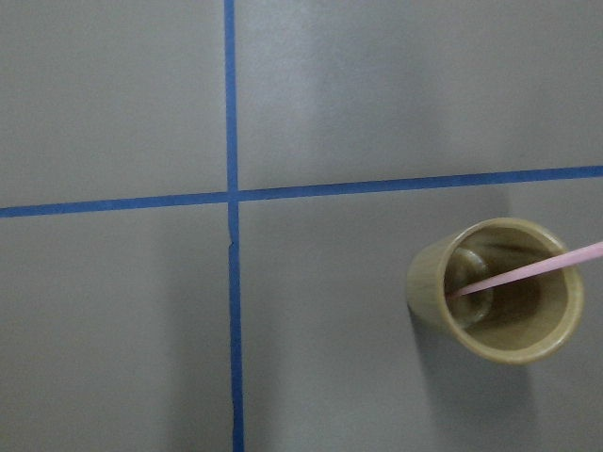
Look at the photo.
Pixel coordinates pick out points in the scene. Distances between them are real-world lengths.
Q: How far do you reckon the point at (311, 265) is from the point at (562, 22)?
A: That's roughly 317 mm.
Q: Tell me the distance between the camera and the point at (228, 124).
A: The camera is 405 mm from the point at (228, 124).
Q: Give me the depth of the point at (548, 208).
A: Depth: 373 mm.
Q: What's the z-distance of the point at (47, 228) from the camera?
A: I'd say 407 mm.
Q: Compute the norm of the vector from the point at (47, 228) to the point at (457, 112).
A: Roughly 392 mm.
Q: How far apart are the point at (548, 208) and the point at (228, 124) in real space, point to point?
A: Just about 293 mm.
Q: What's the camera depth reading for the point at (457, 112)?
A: I'd estimate 390 mm.
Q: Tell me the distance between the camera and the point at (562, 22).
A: Roughly 393 mm.
